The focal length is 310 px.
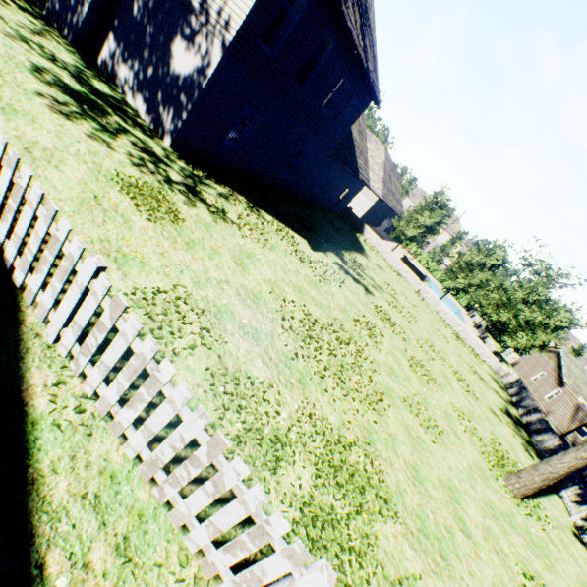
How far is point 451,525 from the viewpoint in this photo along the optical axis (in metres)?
6.53

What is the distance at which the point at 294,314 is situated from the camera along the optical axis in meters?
8.46

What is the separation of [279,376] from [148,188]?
18.4ft

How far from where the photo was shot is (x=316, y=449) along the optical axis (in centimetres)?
539

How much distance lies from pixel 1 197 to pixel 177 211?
4.31m

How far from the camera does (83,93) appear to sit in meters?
9.16

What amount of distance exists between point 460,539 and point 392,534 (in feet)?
7.85

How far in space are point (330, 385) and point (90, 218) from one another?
5.81 m

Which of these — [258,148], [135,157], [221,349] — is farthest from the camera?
[258,148]

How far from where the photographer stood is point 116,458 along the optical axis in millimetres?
3332

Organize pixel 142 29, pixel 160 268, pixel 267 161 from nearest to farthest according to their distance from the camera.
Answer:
pixel 160 268 < pixel 142 29 < pixel 267 161

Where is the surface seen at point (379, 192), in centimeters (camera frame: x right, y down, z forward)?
(929, -1096, 3383)

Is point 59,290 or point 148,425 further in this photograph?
point 59,290

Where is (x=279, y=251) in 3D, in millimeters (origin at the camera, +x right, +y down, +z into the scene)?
(-471, -1494, 11126)

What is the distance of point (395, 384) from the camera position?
32.1 ft

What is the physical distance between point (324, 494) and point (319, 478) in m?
0.23

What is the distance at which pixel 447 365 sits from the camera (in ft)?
54.0

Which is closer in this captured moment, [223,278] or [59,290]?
[59,290]

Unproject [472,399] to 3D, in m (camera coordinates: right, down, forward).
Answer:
(8.64, 5.11, 14.91)

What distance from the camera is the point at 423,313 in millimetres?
22629

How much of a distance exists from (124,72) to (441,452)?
16035 mm

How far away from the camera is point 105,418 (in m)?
3.51
